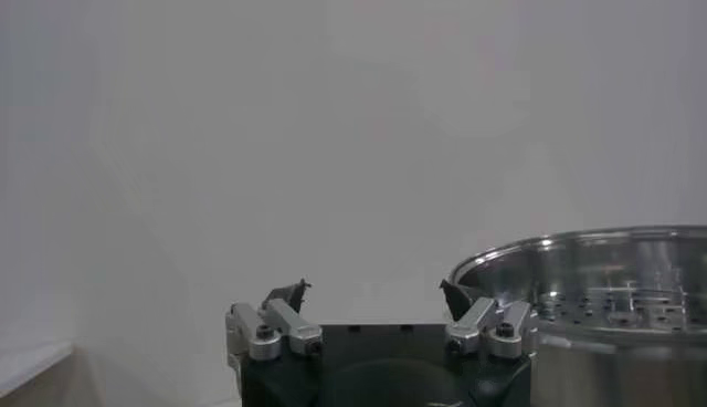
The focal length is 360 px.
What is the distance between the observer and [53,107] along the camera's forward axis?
0.573 meters

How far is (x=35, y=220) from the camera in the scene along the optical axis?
1.936ft

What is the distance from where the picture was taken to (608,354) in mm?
220

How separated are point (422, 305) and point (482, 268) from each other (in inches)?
10.36

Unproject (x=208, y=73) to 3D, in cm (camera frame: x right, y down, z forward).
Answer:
(-23.8, -21.2, 58.4)

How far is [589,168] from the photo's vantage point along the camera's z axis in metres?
0.635

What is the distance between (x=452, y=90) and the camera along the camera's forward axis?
611 millimetres

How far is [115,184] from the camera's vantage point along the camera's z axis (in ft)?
1.946

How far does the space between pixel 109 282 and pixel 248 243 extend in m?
0.242

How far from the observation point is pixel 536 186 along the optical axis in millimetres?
638

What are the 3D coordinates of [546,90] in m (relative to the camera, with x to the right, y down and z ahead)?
(0.326, -0.196, 0.617)

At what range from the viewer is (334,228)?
628mm

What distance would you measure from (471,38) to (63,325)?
2.764ft

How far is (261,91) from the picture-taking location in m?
0.593

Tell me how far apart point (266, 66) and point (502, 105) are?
15.72 inches

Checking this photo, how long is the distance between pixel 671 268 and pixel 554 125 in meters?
0.312

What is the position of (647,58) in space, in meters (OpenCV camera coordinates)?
(0.497, -0.249, 0.611)
